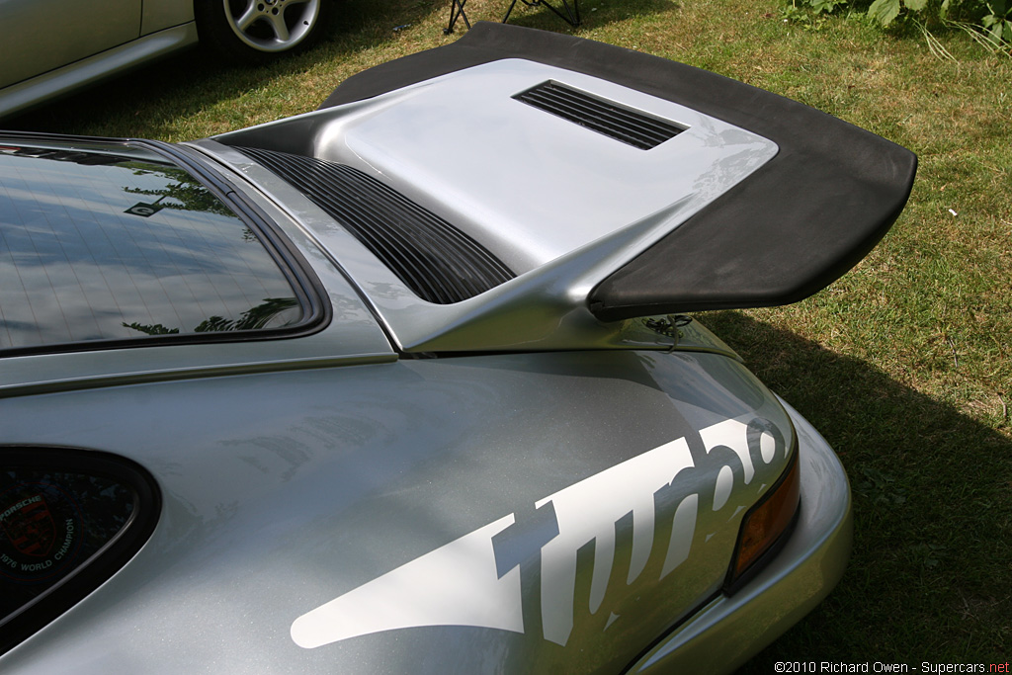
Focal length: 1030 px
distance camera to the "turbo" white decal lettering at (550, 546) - 119 cm
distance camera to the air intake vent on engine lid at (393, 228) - 150 cm
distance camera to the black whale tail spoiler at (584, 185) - 149 cm
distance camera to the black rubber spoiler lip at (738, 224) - 133 cm
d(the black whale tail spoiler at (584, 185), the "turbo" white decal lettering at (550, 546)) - 56 cm
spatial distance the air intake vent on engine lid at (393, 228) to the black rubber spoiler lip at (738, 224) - 49 cm
